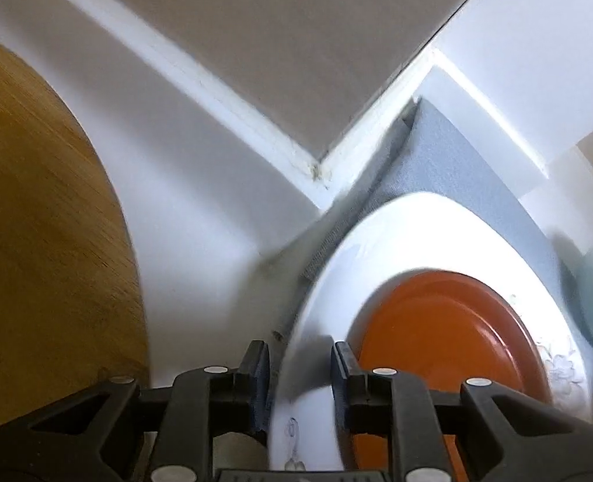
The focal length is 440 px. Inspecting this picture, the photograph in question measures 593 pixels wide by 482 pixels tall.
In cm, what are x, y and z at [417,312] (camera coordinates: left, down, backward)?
(-5.7, 3.4, -19.9)

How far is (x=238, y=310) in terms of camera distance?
195 mm

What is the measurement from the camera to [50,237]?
149mm

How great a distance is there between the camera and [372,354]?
7.00 inches

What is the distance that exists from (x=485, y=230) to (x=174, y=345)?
17.2 centimetres

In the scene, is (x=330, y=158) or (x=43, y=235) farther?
(x=330, y=158)

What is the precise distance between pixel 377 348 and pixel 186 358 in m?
0.08

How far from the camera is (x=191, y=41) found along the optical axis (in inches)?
6.65

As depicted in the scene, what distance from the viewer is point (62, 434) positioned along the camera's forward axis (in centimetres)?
6.7

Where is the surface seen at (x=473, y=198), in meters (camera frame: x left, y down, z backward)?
(-0.137, -0.034, -0.318)

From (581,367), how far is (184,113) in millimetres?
277

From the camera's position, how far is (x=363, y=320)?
17.8 centimetres

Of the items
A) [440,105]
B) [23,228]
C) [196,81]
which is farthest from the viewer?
[440,105]

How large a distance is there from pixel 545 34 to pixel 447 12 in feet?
0.78

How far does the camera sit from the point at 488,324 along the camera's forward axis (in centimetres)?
22.1

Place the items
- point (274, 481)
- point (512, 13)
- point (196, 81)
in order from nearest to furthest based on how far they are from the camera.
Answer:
point (274, 481) < point (196, 81) < point (512, 13)

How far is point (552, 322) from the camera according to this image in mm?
235

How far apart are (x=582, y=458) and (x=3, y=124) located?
0.743 ft

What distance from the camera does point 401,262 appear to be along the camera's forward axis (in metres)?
0.20

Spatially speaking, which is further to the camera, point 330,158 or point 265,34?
point 330,158

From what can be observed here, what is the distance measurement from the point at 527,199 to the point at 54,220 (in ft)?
1.41

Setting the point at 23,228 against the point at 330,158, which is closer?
the point at 23,228

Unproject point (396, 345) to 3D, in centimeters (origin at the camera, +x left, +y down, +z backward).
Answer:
(-4.5, 4.7, -18.7)
